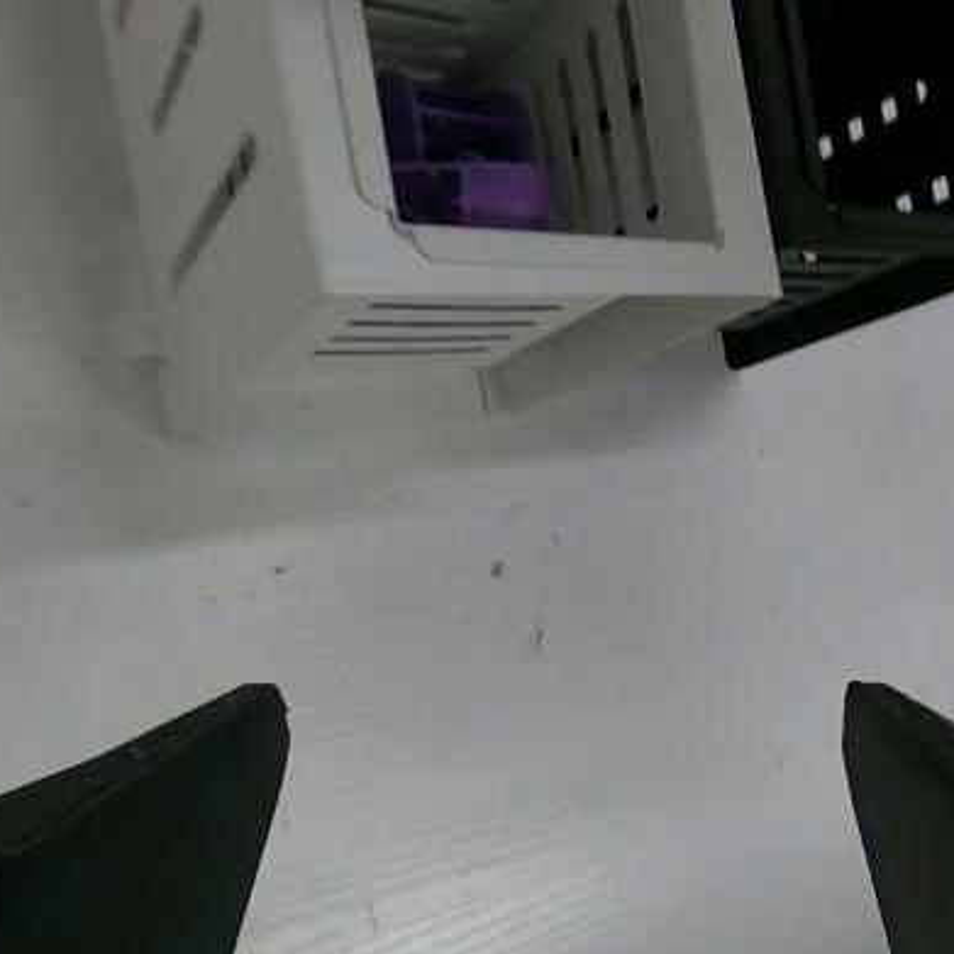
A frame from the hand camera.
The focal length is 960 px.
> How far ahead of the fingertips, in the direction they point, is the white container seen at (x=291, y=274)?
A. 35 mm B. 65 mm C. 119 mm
B
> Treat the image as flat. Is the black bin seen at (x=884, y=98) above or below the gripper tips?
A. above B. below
A
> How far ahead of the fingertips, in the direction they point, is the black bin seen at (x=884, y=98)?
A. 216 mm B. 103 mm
A
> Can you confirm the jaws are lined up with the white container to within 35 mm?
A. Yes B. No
B
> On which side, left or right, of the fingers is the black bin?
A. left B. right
B
